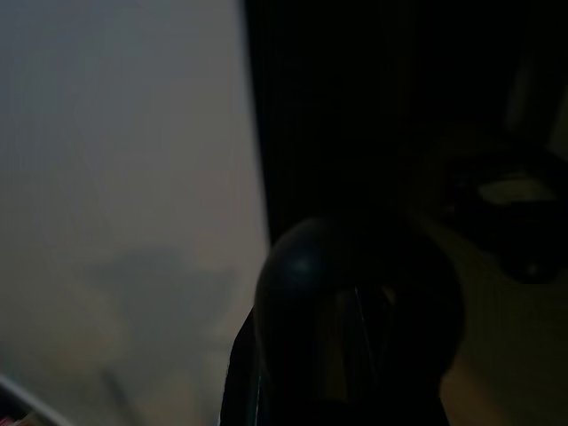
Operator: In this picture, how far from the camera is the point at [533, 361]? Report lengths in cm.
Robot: Roughly 81.1 centimeters.
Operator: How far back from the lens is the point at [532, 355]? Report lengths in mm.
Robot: Somewhere near 820 millimeters.
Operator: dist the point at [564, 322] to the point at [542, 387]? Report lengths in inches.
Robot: 7.4 inches or so.
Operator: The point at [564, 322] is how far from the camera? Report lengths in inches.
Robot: It's roughly 34.1 inches from the lens.
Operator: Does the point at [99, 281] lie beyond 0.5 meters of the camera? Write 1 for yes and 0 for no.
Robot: 0
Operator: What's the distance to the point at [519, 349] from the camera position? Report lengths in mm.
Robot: 833 millimeters.
